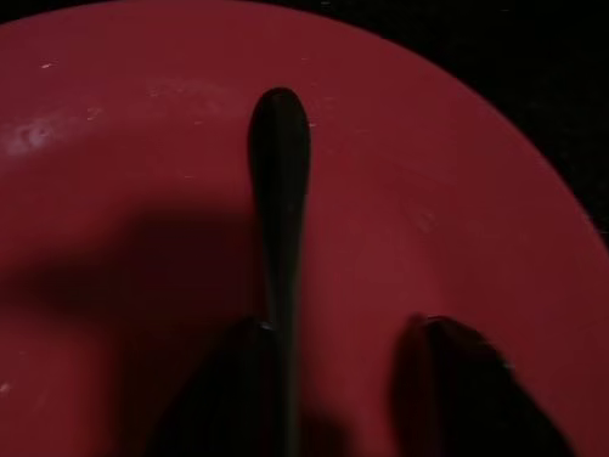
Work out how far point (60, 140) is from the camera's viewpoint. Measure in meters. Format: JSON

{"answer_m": 0.133}

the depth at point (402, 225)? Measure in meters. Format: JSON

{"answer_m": 0.128}

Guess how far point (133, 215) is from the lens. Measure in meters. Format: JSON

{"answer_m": 0.126}

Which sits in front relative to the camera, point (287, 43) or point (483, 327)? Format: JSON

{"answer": "point (483, 327)"}

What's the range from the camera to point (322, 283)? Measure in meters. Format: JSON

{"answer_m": 0.123}

